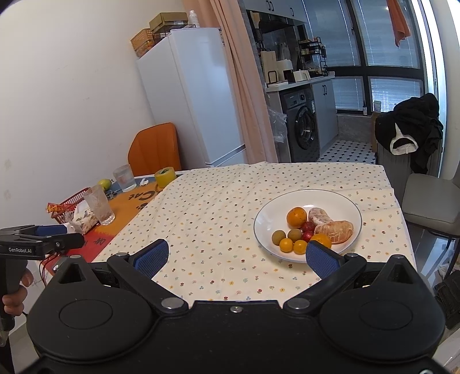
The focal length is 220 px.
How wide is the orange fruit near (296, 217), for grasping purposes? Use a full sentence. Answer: Side to side, the width of the orange fruit near (296, 217) is about 1.7 in.
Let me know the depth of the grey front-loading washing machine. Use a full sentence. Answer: Looking through the camera, the grey front-loading washing machine is about 71.3 in away.
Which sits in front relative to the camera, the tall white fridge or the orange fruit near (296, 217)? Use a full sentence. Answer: Comparing the tall white fridge with the orange fruit near (296, 217), the nearer to the camera is the orange fruit.
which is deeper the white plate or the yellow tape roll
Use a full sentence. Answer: Of the white plate and the yellow tape roll, the one sitting further away is the yellow tape roll.
